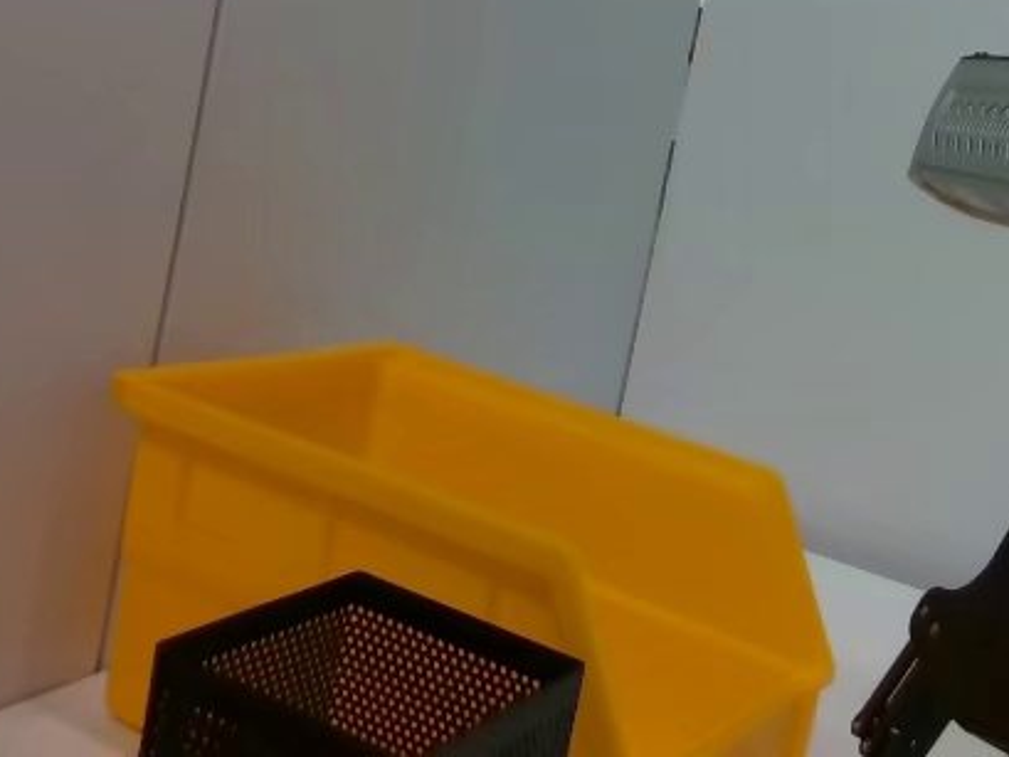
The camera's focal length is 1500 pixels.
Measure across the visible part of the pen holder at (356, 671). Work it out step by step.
True span ≈ 9.8 cm
Opposite edges: (154, 664), (583, 664)
Apparent span = 583 − 154 = 429 px
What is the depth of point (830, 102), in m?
0.87
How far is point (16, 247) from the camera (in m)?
0.47
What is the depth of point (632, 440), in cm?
55.6
